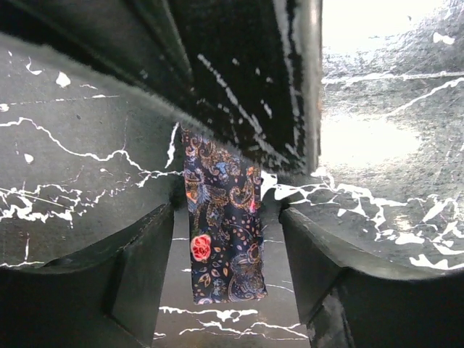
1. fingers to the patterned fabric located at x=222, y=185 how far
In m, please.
0.026 m
